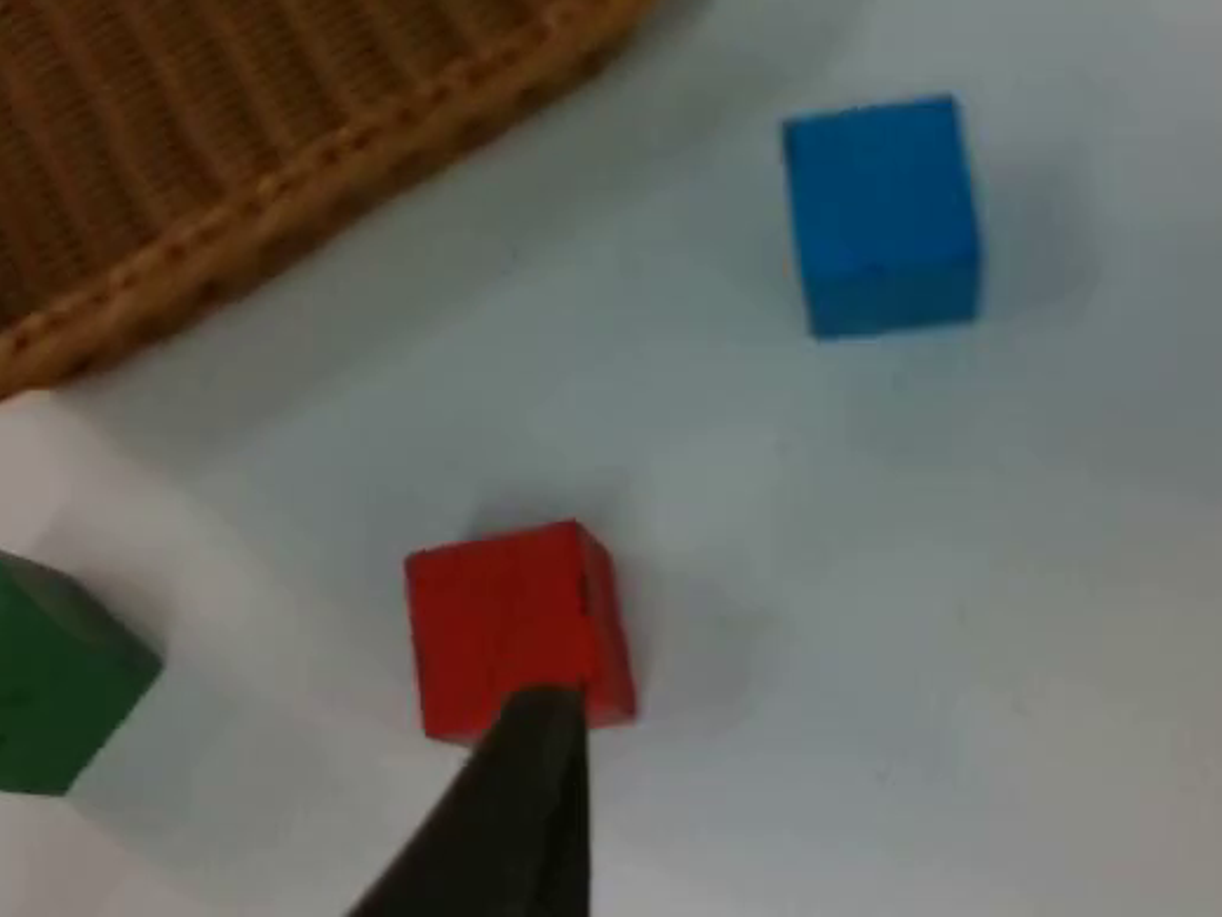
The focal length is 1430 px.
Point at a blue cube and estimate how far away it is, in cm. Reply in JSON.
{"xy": [877, 177], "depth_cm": 39.1}
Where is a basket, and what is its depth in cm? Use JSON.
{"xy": [205, 17], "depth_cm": 49.1}
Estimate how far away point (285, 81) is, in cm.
47.9
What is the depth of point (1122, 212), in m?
0.429
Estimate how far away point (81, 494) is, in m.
0.457
